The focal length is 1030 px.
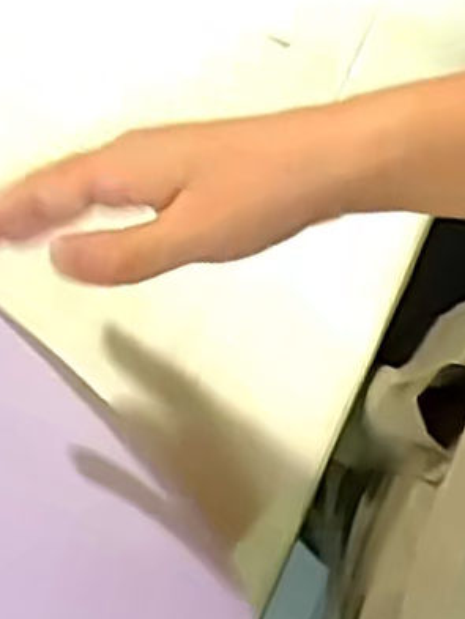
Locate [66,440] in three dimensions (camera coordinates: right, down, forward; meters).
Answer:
(-0.061, 0.048, 0.378)

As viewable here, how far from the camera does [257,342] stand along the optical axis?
0.50m

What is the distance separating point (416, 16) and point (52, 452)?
32.9 centimetres

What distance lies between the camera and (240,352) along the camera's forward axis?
19.65 inches

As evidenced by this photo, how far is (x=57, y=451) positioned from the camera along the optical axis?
0.36m

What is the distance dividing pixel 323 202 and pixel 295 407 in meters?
0.16

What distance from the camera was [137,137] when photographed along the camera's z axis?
356 millimetres

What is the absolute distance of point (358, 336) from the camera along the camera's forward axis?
498 millimetres

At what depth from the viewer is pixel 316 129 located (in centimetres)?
35.1

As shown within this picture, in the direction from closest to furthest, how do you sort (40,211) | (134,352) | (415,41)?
(40,211) → (134,352) → (415,41)

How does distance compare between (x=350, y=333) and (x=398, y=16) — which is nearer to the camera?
(x=350, y=333)

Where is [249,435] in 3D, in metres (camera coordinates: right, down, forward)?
(0.008, 0.060, 0.489)

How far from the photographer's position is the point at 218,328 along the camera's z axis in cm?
50.1

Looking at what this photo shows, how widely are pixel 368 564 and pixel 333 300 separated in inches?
4.99

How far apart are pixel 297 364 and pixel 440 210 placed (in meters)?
0.14

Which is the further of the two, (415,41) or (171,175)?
(415,41)

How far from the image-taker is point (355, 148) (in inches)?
13.63

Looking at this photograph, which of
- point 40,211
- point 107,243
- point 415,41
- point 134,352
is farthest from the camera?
point 415,41

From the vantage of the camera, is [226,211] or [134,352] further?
[134,352]

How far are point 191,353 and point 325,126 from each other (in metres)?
0.17

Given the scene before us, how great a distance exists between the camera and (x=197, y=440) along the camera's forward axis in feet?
1.59

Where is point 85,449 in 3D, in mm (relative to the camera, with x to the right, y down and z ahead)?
(-55, 53, 384)

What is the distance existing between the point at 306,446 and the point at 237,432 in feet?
0.11
